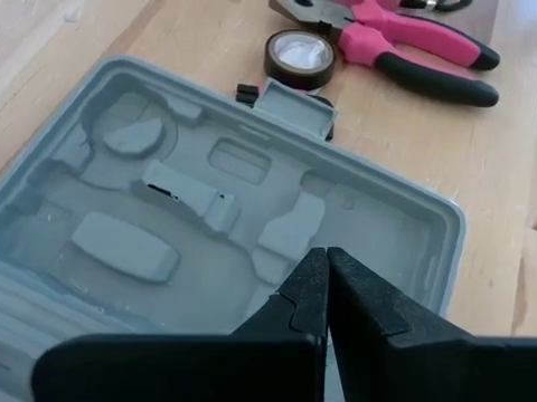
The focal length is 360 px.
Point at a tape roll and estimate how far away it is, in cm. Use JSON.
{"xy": [299, 61], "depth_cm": 22.5}
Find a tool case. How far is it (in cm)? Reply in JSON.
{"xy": [170, 194], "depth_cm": 17.5}
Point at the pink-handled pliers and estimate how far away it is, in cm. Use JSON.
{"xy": [364, 27], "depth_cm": 23.5}
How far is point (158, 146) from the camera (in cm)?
19.3
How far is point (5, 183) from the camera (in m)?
0.159
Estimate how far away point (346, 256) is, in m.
0.100
